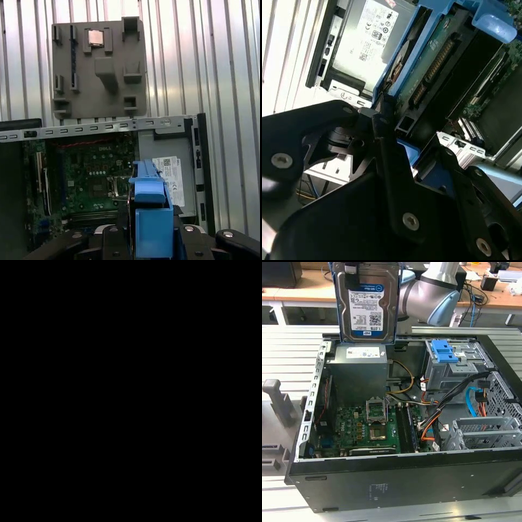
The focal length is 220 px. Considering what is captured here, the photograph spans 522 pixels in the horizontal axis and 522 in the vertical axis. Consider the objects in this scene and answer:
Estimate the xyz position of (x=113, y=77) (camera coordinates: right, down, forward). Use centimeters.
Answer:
(-2.8, -9.3, 38.6)

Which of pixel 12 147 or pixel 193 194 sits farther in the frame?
pixel 12 147

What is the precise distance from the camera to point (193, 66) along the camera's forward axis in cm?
49.3

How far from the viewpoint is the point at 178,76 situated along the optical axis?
1.618ft

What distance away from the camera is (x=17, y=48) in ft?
1.641

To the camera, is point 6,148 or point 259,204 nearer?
point 6,148

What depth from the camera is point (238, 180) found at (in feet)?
1.587

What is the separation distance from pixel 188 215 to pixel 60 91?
0.354m

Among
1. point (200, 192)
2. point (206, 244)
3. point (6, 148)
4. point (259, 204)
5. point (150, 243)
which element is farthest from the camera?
point (259, 204)

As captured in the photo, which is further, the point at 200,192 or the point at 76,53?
the point at 76,53

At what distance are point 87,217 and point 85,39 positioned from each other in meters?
0.391

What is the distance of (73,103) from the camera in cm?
48.4

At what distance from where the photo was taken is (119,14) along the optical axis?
19.69 inches

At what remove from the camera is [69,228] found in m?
0.455

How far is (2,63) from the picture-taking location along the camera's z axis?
1.639ft

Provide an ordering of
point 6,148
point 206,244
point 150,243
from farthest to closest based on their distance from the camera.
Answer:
point 6,148, point 150,243, point 206,244

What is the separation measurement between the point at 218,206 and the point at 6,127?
0.457 meters

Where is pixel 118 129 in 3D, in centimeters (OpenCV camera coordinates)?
(-1.7, 0.0, 31.7)

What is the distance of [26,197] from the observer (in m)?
0.465

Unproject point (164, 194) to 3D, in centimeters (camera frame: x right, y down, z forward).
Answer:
(2.2, 4.0, 13.2)

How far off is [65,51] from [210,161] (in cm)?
41.3

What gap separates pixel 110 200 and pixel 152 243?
0.363 m

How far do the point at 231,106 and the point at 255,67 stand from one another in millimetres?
108
